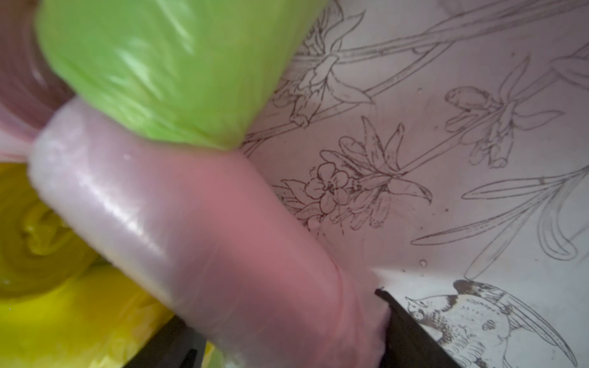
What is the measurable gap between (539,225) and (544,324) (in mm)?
66

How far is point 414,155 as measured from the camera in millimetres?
93

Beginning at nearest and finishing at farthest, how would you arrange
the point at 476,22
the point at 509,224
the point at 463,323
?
the point at 476,22 < the point at 509,224 < the point at 463,323

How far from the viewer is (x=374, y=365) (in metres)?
0.08

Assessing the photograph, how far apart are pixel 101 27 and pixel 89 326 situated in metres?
0.09

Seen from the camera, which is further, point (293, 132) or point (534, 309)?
point (534, 309)

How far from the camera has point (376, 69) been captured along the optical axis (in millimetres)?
82

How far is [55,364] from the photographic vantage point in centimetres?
6.8

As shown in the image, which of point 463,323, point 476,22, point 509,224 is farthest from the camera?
point 463,323

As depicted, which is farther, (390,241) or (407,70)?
(390,241)

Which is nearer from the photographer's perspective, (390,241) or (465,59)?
(465,59)

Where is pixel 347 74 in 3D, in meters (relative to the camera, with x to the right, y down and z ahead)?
(0.020, -0.039, 0.082)

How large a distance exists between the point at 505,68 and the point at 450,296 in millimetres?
104

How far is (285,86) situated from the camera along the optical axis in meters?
0.08

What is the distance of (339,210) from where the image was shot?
0.10m

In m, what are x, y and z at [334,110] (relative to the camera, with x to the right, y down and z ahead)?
(0.016, -0.027, 0.086)

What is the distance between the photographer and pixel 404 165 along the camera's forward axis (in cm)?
9.4

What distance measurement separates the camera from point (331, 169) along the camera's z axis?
3.73 inches

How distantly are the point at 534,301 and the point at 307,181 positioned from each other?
14.1cm

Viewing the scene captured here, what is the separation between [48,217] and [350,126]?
111 mm

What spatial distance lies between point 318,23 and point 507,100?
7.8 centimetres

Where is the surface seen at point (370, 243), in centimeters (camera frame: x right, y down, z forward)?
(3.8, 2.7, 10.7)

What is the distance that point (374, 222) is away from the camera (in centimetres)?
10.3
